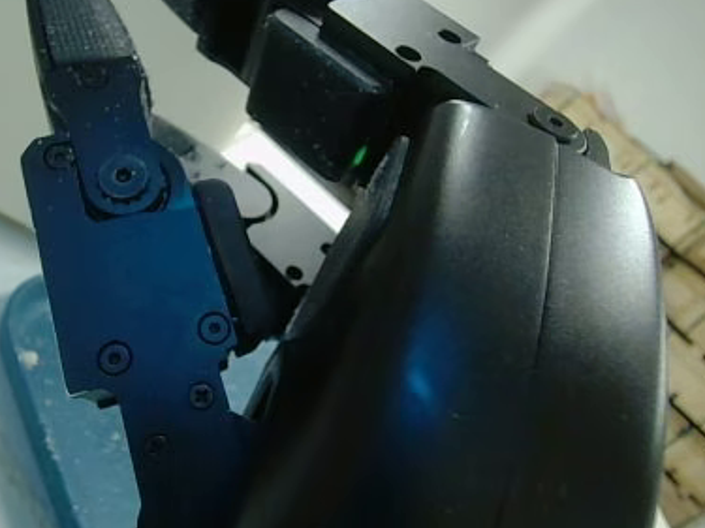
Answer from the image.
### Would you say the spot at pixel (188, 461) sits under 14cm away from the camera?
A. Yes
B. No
A. Yes

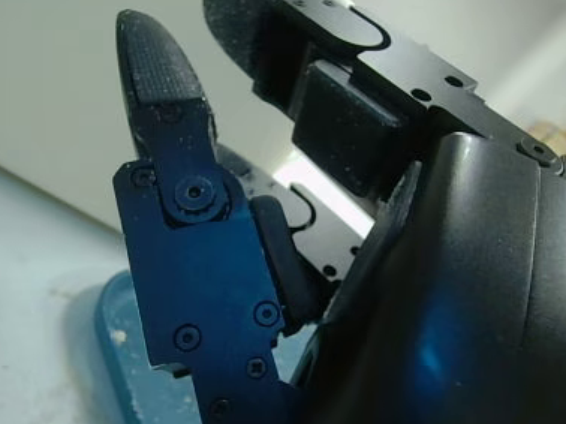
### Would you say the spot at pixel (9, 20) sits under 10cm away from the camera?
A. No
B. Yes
A. No

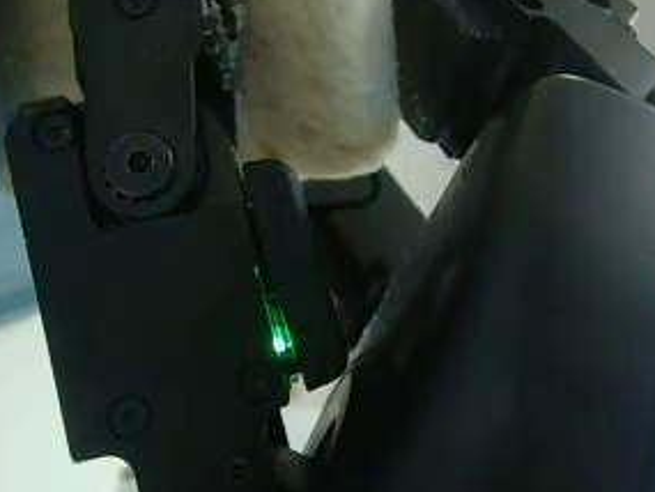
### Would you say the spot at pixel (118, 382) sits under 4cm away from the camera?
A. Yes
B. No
B. No

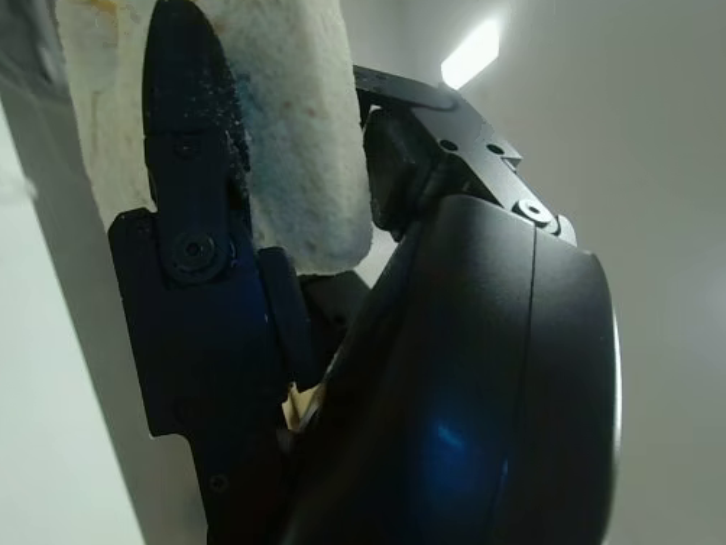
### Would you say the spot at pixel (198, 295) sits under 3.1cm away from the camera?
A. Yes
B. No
B. No

